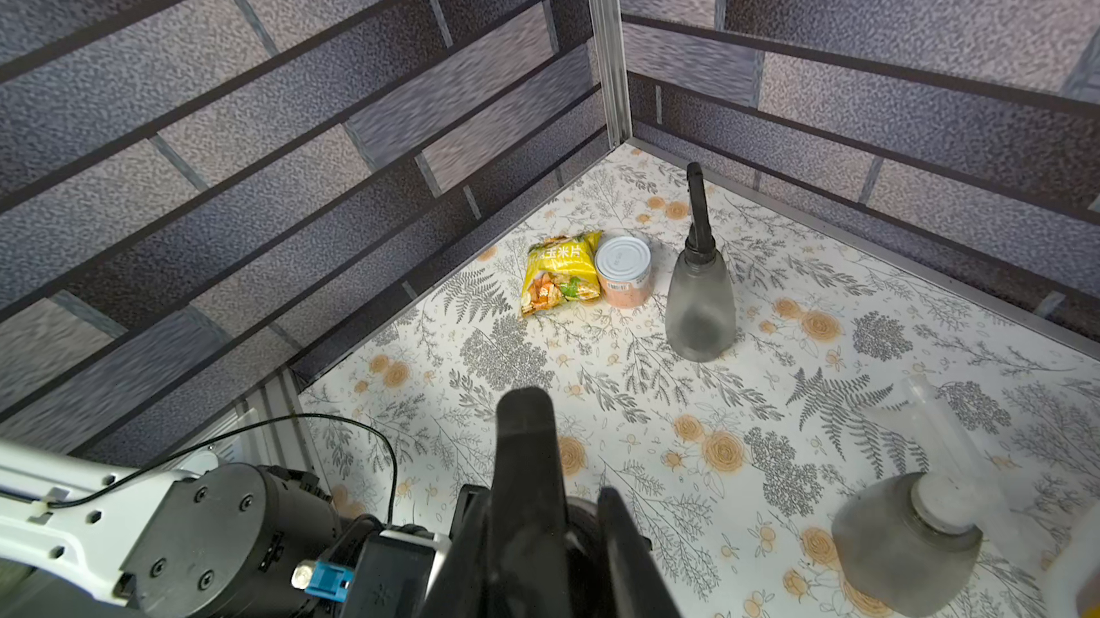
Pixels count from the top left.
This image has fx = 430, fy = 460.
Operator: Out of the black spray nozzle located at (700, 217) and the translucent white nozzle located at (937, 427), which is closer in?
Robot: The translucent white nozzle is the nearer one.
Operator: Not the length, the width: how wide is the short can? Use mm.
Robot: Around 71 mm across.
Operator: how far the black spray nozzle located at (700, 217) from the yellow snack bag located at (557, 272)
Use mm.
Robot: About 246 mm, straight-line.
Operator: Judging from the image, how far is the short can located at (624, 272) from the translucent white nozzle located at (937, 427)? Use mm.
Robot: About 350 mm, straight-line.
